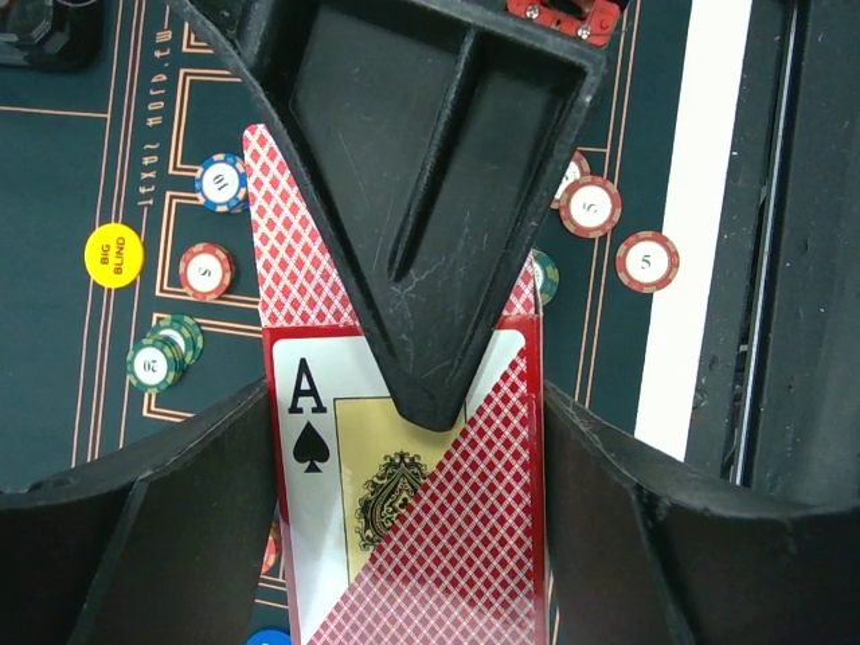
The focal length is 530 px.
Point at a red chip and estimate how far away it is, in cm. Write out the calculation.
Position in the image: (647, 258)
Endpoints: (616, 262), (679, 262)
Size in pixels = 679 - 616 = 63 px
Real size ~ 3.9 cm
Depth = focal length * real size / size in pixels = 530 * 3.9 / 63 = 32.8 cm
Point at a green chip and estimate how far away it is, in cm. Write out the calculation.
Position in the image: (544, 258)
Endpoints: (544, 254), (549, 300)
Size in pixels = sqrt((549 - 544)**2 + (300 - 254)**2) = 46 px
Real size ~ 2.9 cm
Depth = focal length * real size / size in pixels = 530 * 2.9 / 46 = 33.4 cm
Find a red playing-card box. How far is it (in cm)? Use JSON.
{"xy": [419, 551], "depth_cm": 12.7}
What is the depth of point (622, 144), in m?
0.344
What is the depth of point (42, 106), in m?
0.408
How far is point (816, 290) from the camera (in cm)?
32.9
